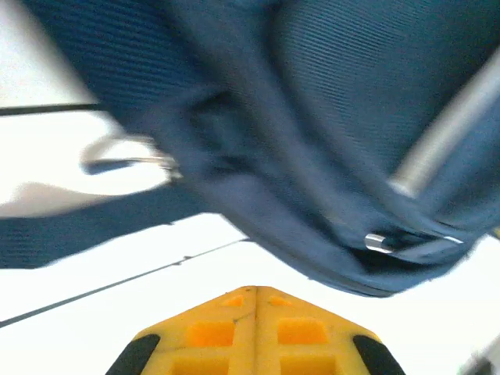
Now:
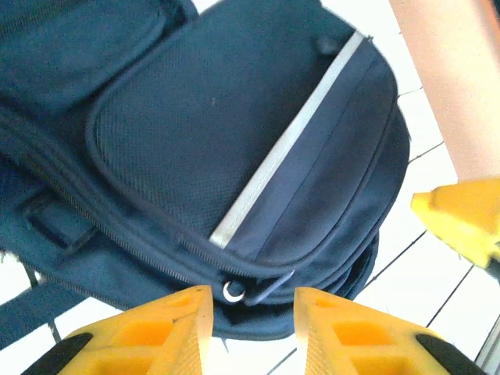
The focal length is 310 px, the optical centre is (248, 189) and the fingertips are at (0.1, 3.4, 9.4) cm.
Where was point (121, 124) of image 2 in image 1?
[315, 33]
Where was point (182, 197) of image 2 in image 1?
[364, 130]
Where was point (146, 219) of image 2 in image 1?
[321, 146]
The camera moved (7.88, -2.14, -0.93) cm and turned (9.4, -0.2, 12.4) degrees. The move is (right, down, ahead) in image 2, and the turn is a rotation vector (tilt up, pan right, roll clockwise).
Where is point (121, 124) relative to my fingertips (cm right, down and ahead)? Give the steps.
Match in image 1: (315, 33)
Lens distortion: small
Corrected for the turn = (315, 33) rotated by (-9.4, 0.2, -12.4) degrees = (284, 82)
Shift in x = 284 - 121 = 163 px
Pixels from centre = 284 - 248 = 36 px
Depth = (focal length · move right - pixels from centre · move ahead) / shift = (310 · 7.88 - 36 · (-0.93)) / 163 = (2442.8 - (-33.48)) / 163 = 2476.28 / 163 = 15.2 cm
Right of the camera = (x - centre x) · depth / focal length = (121 - 248) · 15.2 / 310 = -6.2 cm
Down from the camera = (y - centre y) · depth / focal length = (124 - 189) · 15.2 / 310 = -3.2 cm
Offset = (right, down, depth) - fingertips = (-6.2, -3.2, 15.2) - (0.1, 3.4, 9.4) = (-6.3, -6.6, 5.8) cm
Between the fingers? no
